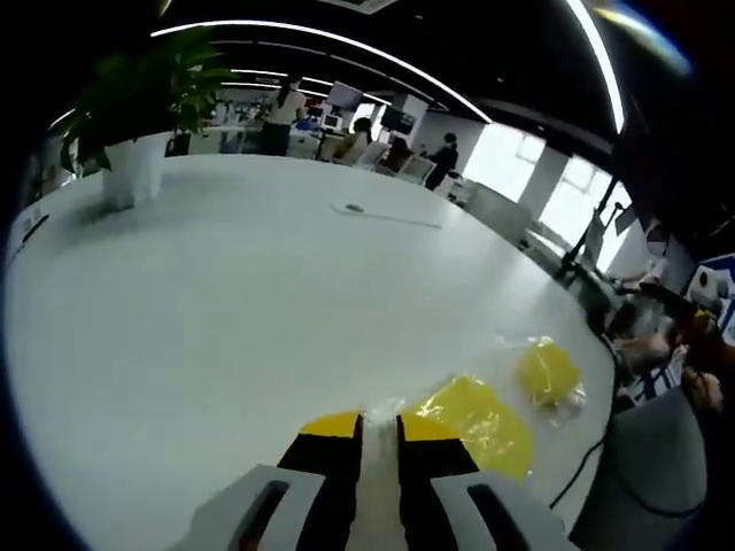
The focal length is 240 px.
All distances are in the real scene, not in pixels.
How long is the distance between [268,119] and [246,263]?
252.9 cm

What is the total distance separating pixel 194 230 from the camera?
238mm

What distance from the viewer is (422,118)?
17.371 ft

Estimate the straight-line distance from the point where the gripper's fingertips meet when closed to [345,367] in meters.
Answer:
0.059

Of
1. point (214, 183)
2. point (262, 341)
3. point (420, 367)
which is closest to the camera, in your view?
point (262, 341)

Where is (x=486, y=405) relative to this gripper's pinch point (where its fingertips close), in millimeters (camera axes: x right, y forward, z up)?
(71, 11, -18)

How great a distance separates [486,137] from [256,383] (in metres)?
6.081

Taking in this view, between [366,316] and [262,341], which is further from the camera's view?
[366,316]

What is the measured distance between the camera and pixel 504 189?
4201 millimetres

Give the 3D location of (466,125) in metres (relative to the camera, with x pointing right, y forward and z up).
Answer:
(2.102, 4.502, 4.238)

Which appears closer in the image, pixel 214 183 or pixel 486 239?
pixel 214 183

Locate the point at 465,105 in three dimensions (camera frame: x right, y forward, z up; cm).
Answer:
(186.1, 377.1, 425.6)

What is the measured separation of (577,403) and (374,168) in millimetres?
2891

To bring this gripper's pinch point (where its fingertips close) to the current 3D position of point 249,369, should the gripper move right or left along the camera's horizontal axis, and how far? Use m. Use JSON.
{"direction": "left", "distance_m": 0.087}

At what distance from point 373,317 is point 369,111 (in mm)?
7605

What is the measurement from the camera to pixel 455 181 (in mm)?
3951

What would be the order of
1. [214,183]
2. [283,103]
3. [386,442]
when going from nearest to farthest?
[386,442] < [214,183] < [283,103]

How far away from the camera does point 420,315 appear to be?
264 millimetres

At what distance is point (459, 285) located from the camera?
358 mm

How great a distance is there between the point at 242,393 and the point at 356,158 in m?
2.625

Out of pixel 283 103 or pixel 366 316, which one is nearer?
pixel 366 316

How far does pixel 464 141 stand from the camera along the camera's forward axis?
183.41 inches

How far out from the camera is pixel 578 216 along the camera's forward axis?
309.8 cm

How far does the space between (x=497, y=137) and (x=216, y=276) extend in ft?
19.406

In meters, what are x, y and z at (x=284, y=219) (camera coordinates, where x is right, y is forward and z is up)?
(-0.145, 0.333, 0.121)

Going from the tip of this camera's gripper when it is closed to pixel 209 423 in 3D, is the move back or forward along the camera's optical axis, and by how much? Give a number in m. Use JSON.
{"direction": "back", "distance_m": 0.019}

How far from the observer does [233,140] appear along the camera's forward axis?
2053 millimetres
